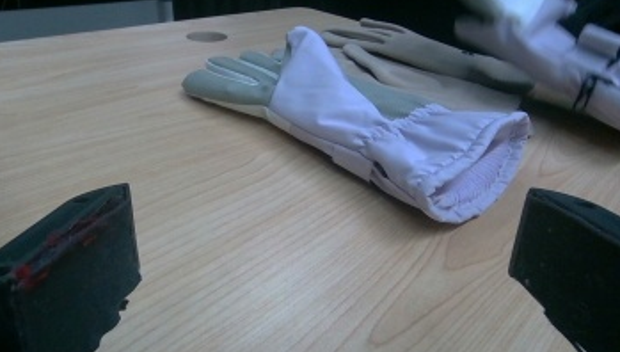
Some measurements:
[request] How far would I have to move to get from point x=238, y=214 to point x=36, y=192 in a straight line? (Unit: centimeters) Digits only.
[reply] 11
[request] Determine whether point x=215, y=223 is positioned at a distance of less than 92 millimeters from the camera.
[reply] No
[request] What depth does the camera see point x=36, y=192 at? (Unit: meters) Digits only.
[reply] 0.19
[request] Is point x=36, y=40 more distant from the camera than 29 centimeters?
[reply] Yes
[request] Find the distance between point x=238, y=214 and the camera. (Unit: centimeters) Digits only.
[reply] 20
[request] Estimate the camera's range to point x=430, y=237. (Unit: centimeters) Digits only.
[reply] 20
